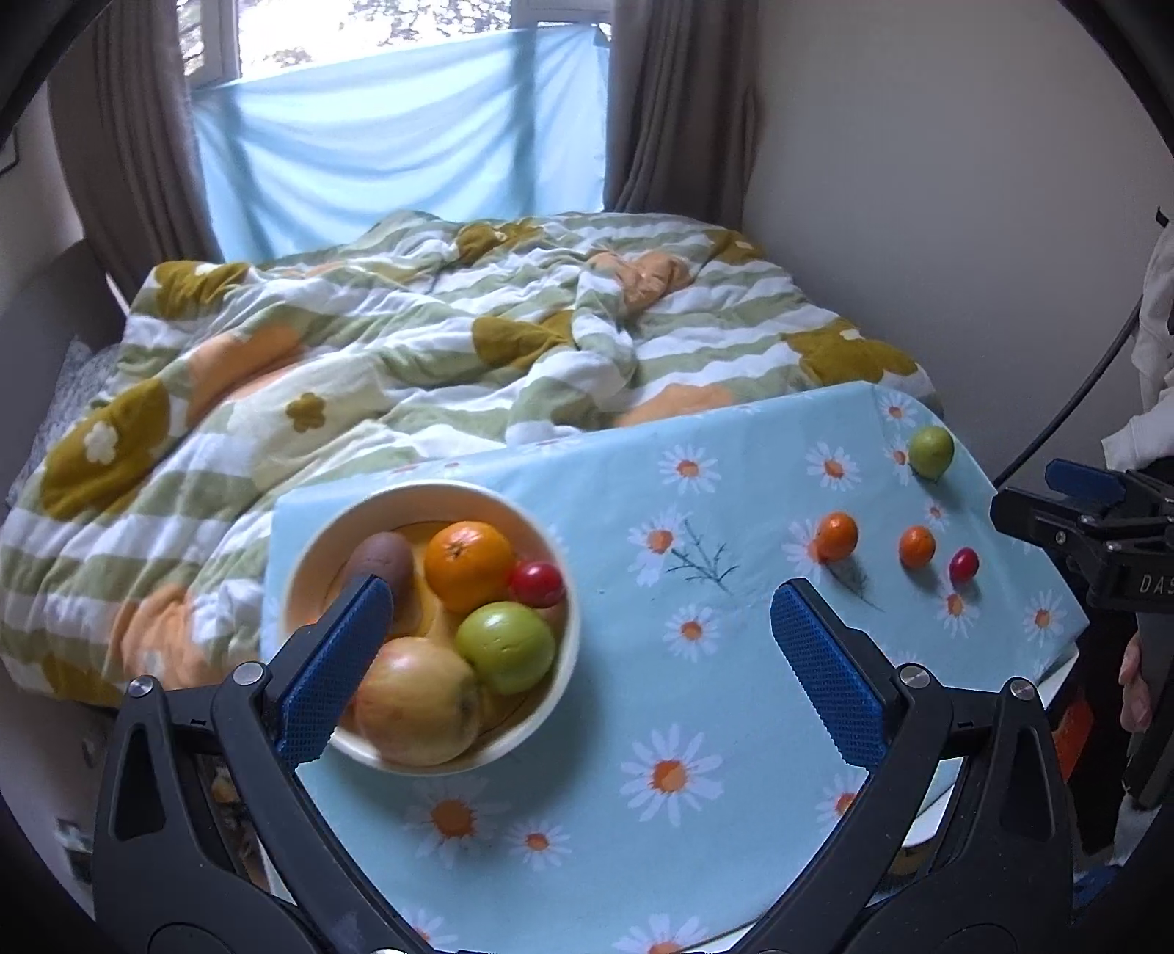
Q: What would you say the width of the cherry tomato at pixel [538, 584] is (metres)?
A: ~0.03 m
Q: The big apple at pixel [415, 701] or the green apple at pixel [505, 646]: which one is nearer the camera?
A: the big apple
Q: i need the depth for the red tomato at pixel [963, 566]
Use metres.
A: ~0.29 m
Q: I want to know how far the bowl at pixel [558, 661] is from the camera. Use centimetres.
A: ~24 cm
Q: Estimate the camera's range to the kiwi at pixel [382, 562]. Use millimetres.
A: ~261 mm
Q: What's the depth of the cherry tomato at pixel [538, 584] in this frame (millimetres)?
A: ~254 mm
